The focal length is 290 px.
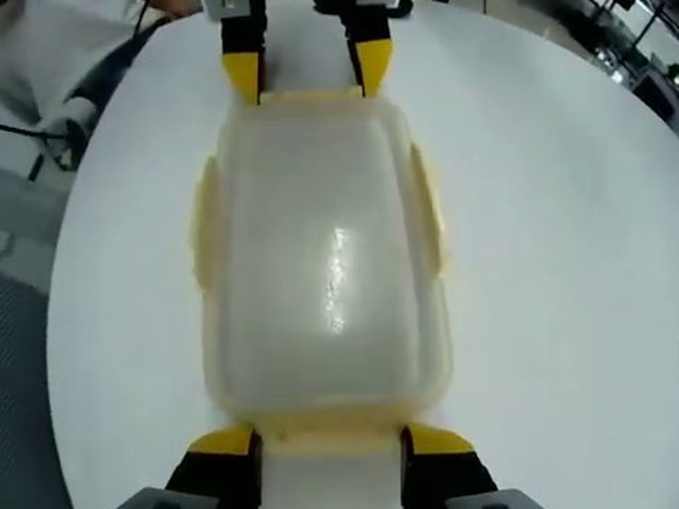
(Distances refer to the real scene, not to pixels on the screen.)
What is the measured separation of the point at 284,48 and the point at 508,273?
23.4 centimetres

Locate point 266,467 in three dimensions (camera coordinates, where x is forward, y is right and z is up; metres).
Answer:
(0.104, -0.033, -0.096)

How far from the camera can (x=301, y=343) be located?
0.124 m

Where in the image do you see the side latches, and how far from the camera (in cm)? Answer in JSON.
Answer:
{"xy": [430, 221], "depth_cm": 14.5}

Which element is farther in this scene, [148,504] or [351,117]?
[351,117]

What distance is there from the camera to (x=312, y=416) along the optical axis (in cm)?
11.2

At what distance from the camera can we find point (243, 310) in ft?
0.420

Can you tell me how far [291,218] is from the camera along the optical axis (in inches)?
5.65

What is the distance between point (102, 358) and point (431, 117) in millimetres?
250

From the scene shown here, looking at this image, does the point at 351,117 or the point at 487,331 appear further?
the point at 351,117

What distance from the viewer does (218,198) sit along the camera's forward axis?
14.7 centimetres

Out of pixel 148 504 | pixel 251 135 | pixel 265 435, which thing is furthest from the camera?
pixel 251 135

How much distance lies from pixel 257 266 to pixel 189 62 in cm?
21.5

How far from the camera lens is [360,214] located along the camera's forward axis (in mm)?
145

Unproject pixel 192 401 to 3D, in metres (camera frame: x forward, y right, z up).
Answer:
(0.113, -0.070, -0.068)

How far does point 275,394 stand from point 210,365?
3.4 centimetres

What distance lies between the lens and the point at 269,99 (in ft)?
0.552

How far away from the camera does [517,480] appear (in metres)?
0.101
